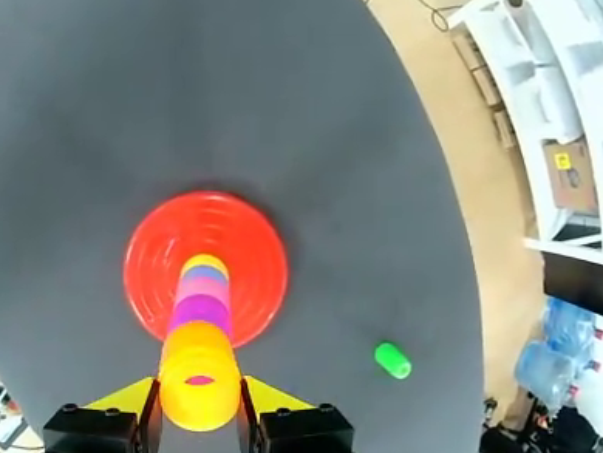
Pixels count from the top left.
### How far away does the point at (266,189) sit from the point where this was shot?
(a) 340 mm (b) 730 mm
(a)

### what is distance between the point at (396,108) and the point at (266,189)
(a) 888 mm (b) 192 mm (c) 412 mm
(b)

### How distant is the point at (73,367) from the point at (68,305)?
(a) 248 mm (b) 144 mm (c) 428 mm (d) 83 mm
(d)

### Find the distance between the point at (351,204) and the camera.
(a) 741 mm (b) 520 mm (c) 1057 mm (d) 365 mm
(d)

